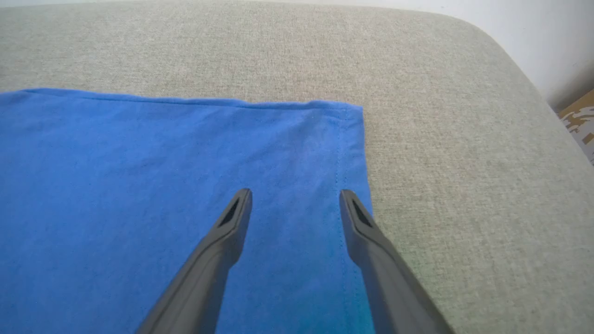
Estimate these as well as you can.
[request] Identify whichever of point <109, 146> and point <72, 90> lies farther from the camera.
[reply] point <72, 90>
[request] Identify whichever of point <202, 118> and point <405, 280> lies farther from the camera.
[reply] point <202, 118>
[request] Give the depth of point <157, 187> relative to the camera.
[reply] 12 cm
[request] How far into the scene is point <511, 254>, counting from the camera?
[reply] 13 cm
